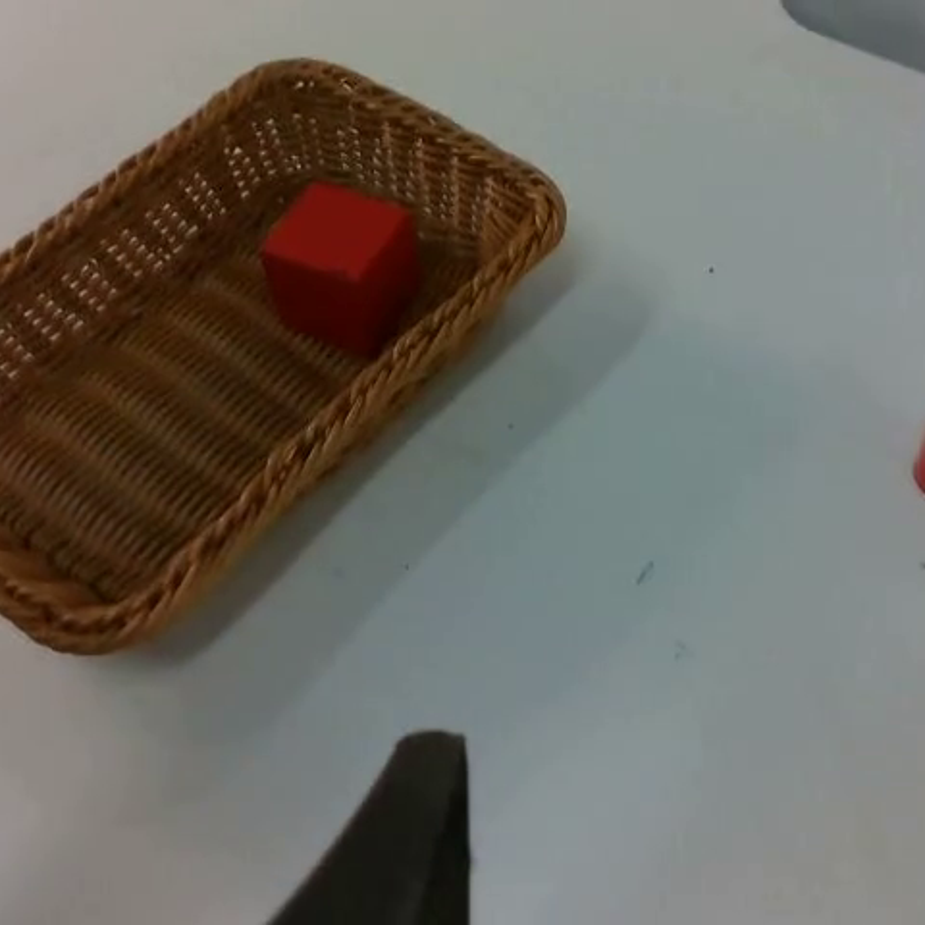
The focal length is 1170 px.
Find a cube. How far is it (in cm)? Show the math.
Pixel: (338, 255)
Edges: (269, 236), (413, 294)
Apparent size = sqrt((413 - 269)**2 + (294 - 236)**2) = 155 px
True size ~ 6.9 cm
Distance from the camera = focal length * true size / apparent size = 1170 * 6.9 / 155 = 52.1 cm
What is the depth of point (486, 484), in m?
0.514
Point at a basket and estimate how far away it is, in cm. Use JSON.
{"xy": [116, 415], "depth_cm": 53.2}
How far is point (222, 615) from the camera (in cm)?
48.4
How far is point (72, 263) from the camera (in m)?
0.535
